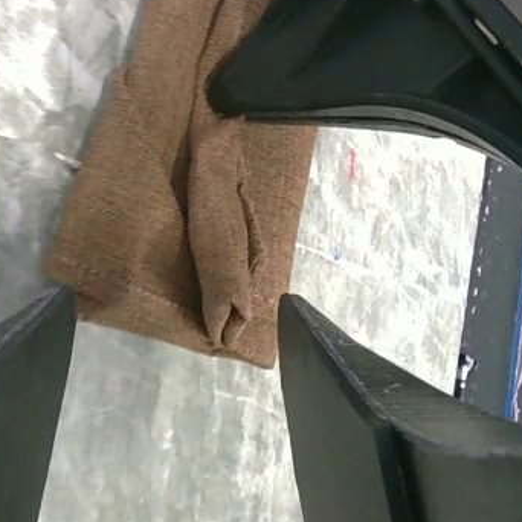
Is the cloth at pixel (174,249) within a radius of 100 mm around the gripper fingertips? Write 1 for yes and 0 for no.
1
